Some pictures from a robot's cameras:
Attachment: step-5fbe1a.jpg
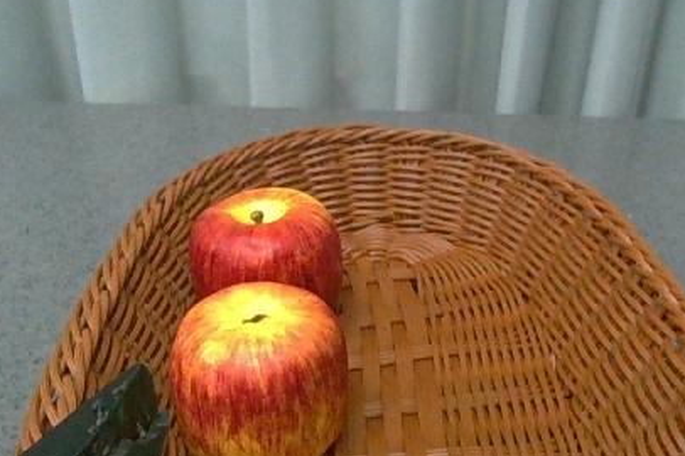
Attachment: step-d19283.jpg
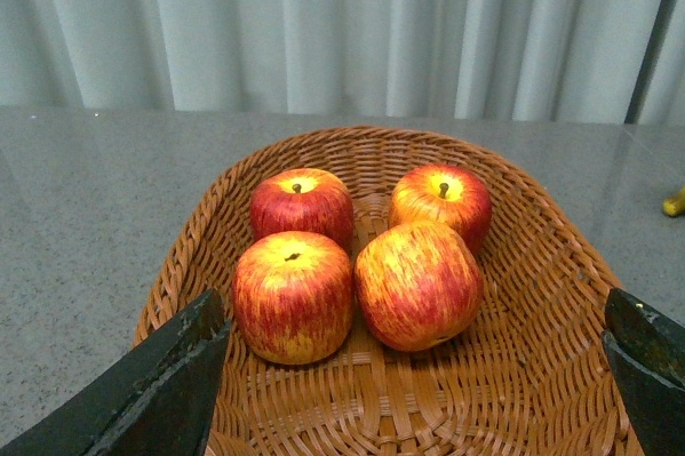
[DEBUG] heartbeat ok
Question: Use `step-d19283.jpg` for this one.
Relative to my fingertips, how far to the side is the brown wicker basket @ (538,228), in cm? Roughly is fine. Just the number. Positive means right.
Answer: 11

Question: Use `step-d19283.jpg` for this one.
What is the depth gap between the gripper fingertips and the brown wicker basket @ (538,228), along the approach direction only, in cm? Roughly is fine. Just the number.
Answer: 17

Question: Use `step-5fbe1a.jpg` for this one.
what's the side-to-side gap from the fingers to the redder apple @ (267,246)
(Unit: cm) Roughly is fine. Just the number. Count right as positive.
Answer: -5

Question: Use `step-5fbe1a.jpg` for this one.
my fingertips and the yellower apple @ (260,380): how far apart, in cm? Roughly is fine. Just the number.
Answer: 13

